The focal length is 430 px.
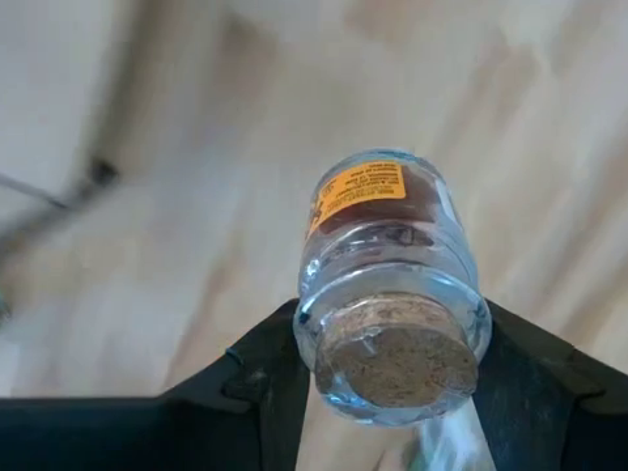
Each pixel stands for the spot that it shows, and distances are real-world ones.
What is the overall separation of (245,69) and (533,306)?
235 mm

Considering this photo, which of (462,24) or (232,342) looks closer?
(462,24)

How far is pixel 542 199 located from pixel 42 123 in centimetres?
26.4

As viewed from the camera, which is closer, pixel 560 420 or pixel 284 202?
pixel 560 420

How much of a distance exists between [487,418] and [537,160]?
20.2 cm

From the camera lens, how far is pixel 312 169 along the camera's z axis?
0.793 feet

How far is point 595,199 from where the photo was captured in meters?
0.25

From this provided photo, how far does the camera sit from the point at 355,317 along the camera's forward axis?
0.07 meters

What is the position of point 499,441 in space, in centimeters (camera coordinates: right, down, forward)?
(3.6, 4.0, 7.9)

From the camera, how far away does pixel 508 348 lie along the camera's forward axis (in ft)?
0.24

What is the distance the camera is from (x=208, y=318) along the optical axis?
27.6 cm

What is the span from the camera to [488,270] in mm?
267

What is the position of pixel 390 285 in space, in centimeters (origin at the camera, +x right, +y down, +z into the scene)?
(1.4, 0.9, 7.5)

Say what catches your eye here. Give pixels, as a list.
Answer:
- small clear glass jar (390, 283)

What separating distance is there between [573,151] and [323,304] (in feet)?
0.76

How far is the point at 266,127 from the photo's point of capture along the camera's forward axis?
0.764 feet

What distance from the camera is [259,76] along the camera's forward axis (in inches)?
8.79

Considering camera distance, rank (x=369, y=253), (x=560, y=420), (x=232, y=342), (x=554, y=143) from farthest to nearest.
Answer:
1. (x=232, y=342)
2. (x=554, y=143)
3. (x=369, y=253)
4. (x=560, y=420)
